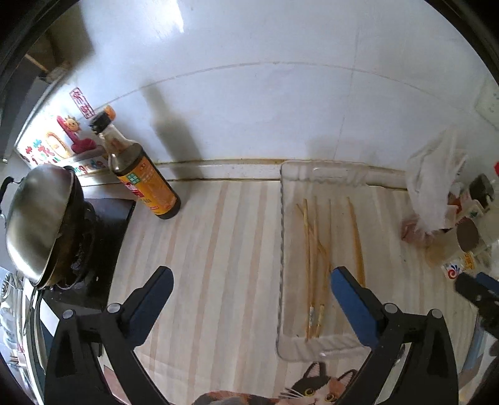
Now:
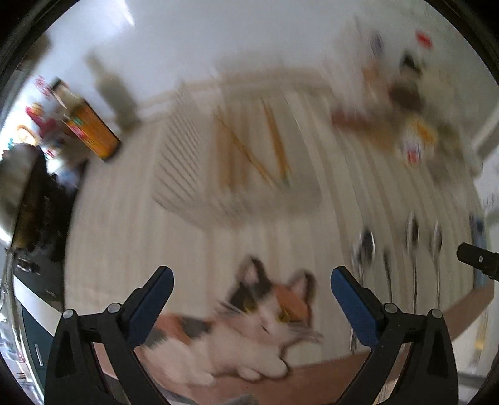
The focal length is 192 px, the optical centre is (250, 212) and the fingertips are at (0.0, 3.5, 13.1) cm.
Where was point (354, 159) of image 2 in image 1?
[410, 279]
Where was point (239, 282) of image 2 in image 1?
[303, 375]
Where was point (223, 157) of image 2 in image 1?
[308, 267]
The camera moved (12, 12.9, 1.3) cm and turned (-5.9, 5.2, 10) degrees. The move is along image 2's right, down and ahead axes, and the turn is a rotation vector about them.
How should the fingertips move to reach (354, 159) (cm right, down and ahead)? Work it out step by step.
Same point in image 1: (410, 279)
Lens distortion: too large to triangulate
Estimated depth ≈ 26.6 cm
Right of the camera ≈ 16.5 cm
Down from the camera ≈ -8.3 cm
From the fingertips = (right, down, depth) - fingertips = (16.5, -8.3, 26.6) - (0.0, 3.5, 13.1) = (16.5, -11.8, 13.5) cm
Would closing now pinch that exact spot? no
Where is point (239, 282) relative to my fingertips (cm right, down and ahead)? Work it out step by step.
Same point in image 1: (303, 375)
Lens distortion: too large to triangulate
Estimated depth ≈ 22.7 cm
Right of the camera ≈ -1.5 cm
Down from the camera ≈ 8.7 cm
From the fingertips = (right, down, depth) - fingertips = (-1.5, 8.7, 22.7) - (0.0, 3.5, 13.1) = (-1.5, 5.2, 9.6) cm
Would closing now pinch that exact spot? no
